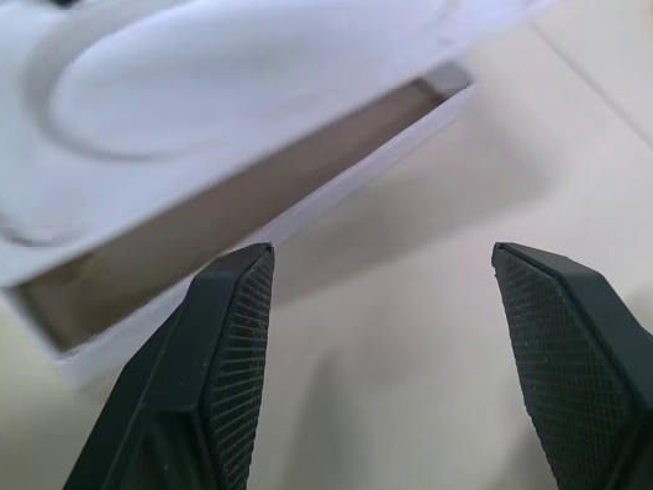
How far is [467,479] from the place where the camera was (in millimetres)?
131

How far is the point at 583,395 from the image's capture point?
67 millimetres

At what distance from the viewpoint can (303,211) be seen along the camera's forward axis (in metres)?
0.155

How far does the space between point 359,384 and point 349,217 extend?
5.6 centimetres

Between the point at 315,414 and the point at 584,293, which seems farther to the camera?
the point at 315,414

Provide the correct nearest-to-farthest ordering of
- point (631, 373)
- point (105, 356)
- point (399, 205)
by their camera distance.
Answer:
point (631, 373) < point (105, 356) < point (399, 205)

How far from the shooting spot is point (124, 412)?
60mm

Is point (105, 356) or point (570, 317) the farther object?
point (105, 356)

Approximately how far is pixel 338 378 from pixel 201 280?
0.072 meters

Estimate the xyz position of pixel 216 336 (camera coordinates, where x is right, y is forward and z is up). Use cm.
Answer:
(-1.5, 6.7, -1.2)

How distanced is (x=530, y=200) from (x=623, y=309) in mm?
134

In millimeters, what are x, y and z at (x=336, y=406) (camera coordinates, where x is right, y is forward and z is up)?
(3, 134, -44)

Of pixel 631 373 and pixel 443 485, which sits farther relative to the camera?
pixel 443 485

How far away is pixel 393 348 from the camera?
0.472ft

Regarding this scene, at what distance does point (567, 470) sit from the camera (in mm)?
72

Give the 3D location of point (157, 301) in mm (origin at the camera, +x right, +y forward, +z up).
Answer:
(-42, 124, -14)

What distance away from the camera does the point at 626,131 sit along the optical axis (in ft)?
0.782

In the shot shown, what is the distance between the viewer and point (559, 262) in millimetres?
83

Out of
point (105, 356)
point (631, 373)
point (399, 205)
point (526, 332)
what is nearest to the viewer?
point (631, 373)

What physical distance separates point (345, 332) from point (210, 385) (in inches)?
3.37

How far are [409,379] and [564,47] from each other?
0.225m

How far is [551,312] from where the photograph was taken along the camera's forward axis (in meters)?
0.076

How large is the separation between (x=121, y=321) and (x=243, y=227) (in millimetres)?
45
